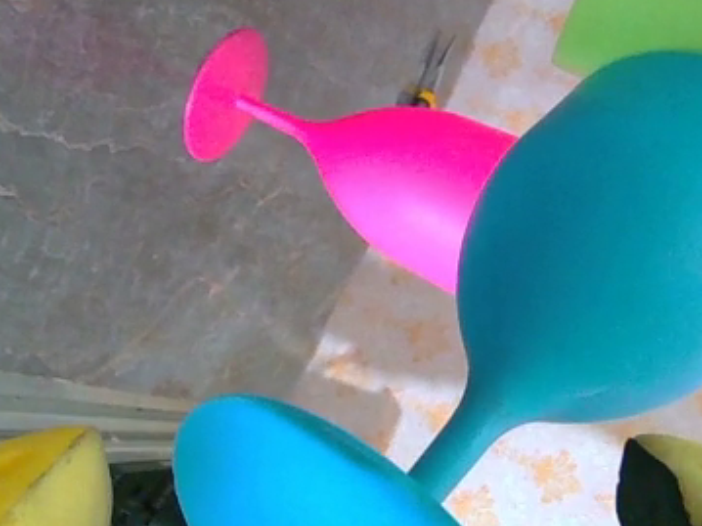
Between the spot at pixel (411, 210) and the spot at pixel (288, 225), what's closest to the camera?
The spot at pixel (411, 210).
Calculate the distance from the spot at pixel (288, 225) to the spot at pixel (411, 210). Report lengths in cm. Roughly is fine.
approx 26 centimetres
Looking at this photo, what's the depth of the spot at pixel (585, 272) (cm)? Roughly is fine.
16 centimetres from the camera.
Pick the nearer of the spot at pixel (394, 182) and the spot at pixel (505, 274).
The nearer one is the spot at pixel (505, 274).
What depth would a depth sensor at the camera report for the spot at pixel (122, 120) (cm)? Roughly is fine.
Looks like 33 centimetres.
